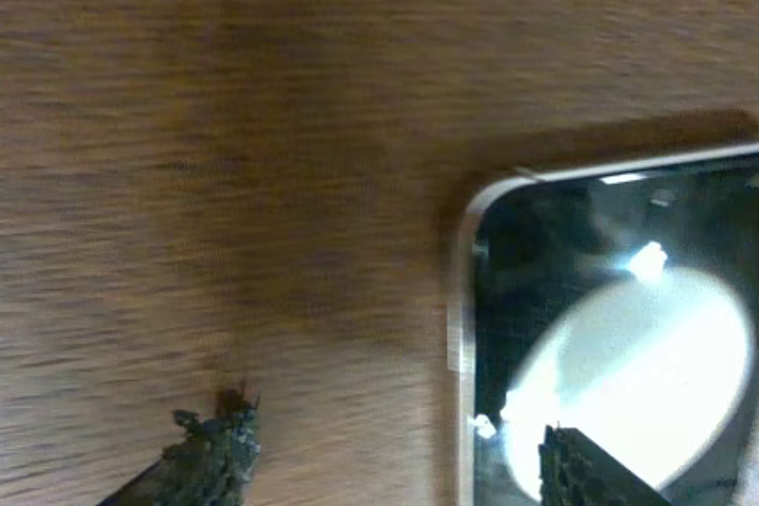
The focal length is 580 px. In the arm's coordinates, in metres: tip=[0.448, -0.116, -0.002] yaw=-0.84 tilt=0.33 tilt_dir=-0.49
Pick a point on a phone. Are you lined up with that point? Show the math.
Phone: pixel (626, 259)
Spot straight below the gripper: (380, 417)
Offset right in the picture ≈ 0.041 m
Offset up in the picture ≈ 0.029 m
Picture right, in the arm's axes = (cos(yaw), sin(yaw)) = (cos(-0.84), sin(-0.84)) = (0.667, -0.745)
Picture up, in the arm's axes = (-sin(yaw), cos(yaw)) = (0.745, 0.667)
Move = offset right · picture right + offset up · picture up = 0.041 · (0.667, -0.745) + 0.029 · (0.745, 0.667) = (0.049, -0.011) m
Target = tip + move = (0.448, -0.116) + (0.049, -0.011) = (0.497, -0.127) m
Length of the move = √(0.049² + (-0.011)²) = 0.050 m
Lined up (within 0.02 m)? 0.050 ≥ 0.02, so no
